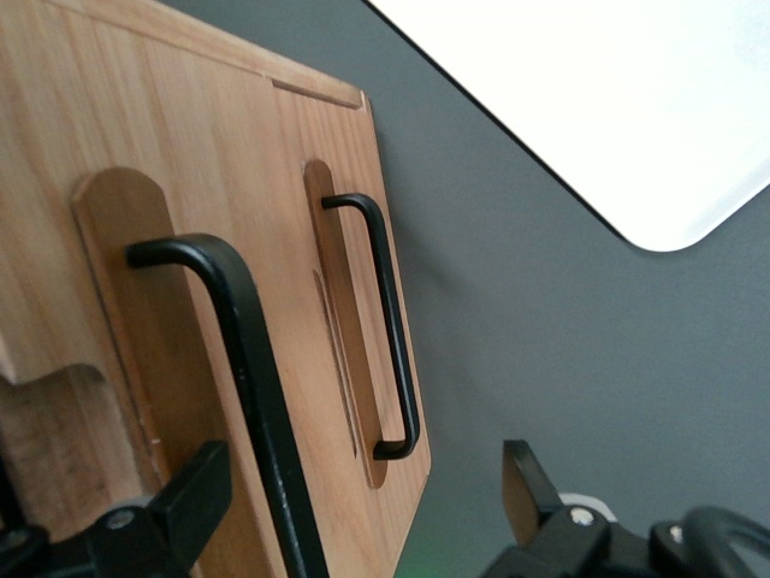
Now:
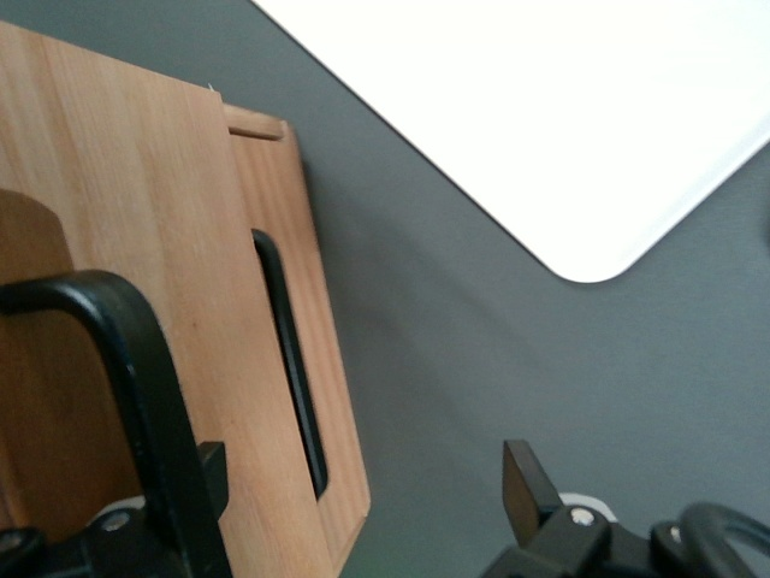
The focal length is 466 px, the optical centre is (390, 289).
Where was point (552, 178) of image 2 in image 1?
[632, 149]
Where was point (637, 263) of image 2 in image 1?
[712, 233]
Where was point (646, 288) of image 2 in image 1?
[720, 257]
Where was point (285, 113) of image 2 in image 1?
[362, 83]
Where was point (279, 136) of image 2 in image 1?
[359, 105]
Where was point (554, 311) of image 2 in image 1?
[625, 279]
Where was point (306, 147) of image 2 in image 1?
[383, 118]
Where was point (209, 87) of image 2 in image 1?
[285, 56]
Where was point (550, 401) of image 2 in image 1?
[616, 367]
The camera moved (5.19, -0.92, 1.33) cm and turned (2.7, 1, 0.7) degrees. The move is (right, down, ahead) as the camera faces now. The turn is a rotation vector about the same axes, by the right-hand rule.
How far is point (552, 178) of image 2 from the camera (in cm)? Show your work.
In image 1: (632, 149)
Lens distortion: small
Without the rotation = (632, 149) rotated by (-2.7, -1, -0.7) degrees = (617, 171)
Parallax in x = 617 − 552 = 65 px
Pixels from centre = 617 − 390 = 227 px
Depth = (focal length × move right − pixels from centre × move ahead) ÷ parallax = (466 × 5.19 − 227 × 1.33) ÷ 65 = (2418.54 − 301.91) ÷ 65 = 2116.63 ÷ 65 = 32.6 cm
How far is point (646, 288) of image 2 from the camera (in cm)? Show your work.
In image 1: (720, 257)
Lens distortion: small
Without the rotation = (720, 257) rotated by (-2.7, -1, -0.7) degrees = (707, 275)
Parallax in x = 707 − 646 = 61 px
Pixels from centre = 707 − 390 = 317 px
Depth = (focal length × move right − pixels from centre × move ahead) ÷ parallax = (466 × 5.19 − 317 × 1.33) ÷ 61 = (2418.54 − 421.61) ÷ 61 = 1996.93 ÷ 61 = 32.7 cm
